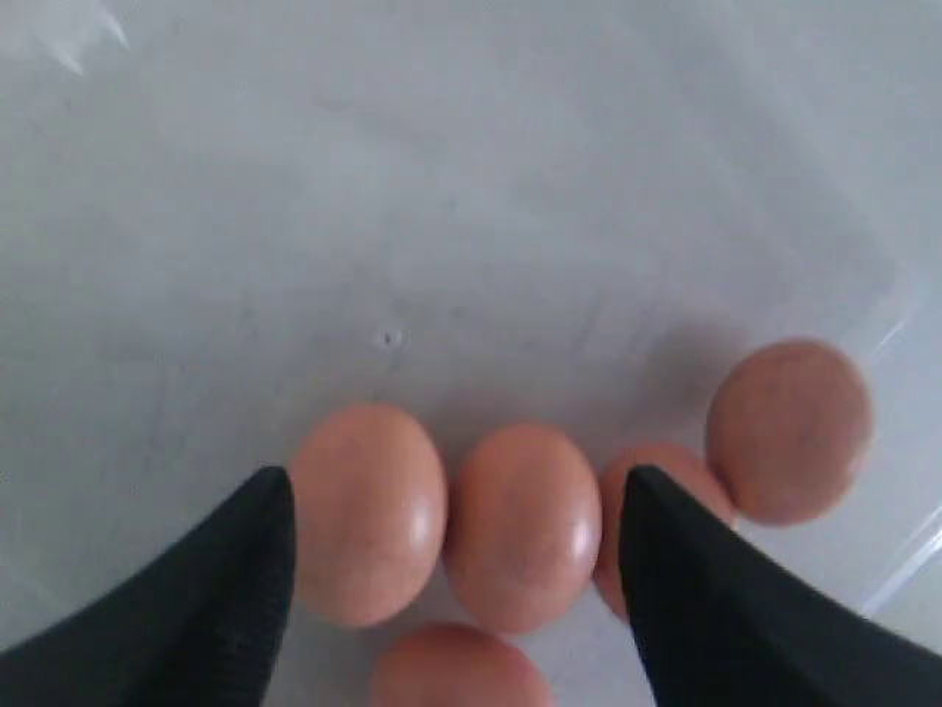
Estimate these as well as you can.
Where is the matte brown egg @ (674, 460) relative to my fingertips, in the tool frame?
0.061 meters to the right; 0.038 meters down; 0.080 meters forward
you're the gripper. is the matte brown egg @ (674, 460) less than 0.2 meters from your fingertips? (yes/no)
yes
